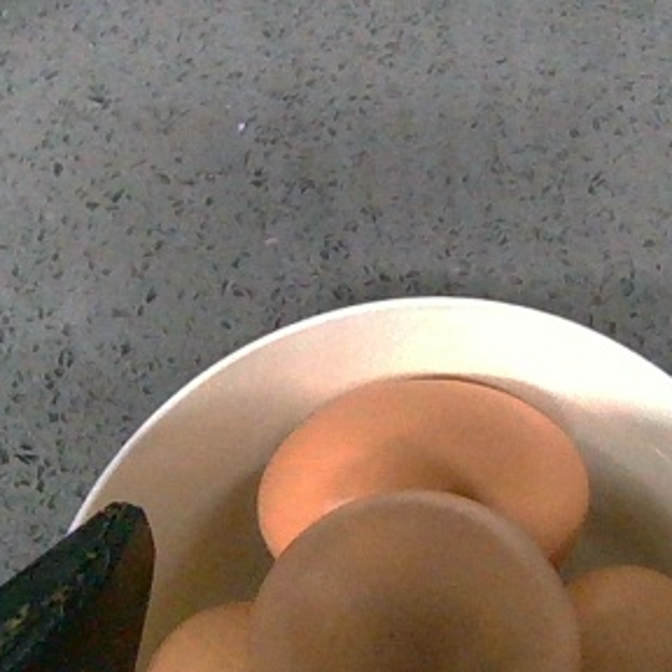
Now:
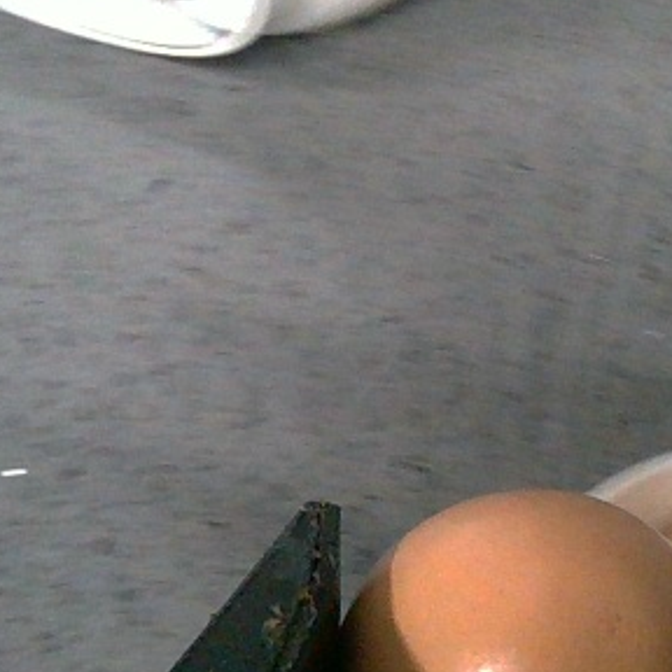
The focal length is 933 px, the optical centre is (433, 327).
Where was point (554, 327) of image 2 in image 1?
[160, 263]
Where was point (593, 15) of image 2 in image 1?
out of view
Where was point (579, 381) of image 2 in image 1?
[197, 313]
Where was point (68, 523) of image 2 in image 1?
out of view
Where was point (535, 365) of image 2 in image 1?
[145, 308]
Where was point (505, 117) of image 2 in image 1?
[75, 52]
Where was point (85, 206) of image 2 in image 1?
out of view
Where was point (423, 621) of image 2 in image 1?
moved
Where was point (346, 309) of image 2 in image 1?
out of view
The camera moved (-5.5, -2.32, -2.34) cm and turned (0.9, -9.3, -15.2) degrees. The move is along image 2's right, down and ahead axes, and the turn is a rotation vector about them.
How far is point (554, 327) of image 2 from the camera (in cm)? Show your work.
In image 1: (160, 263)
Lens distortion: small
With the camera's turn undone = (160, 263) rotated by (-0.9, 9.3, 15.2) degrees = (340, 232)
Disparity in x = 340 − 554 = -214 px
Pixels from centre = 340 − 433 = -93 px
Depth = (focal length × move right − pixels from centre × move ahead) / disparity = (933 × (-5.5) − (-93) × (-2.34)) / (-214) = (-5131.5 − 217.62) / (-214) = -5349.12 / (-214) = 25.0 cm
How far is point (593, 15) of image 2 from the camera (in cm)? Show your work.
In image 1: out of view, so can't triangulate
Depth ≈ 30.4 cm
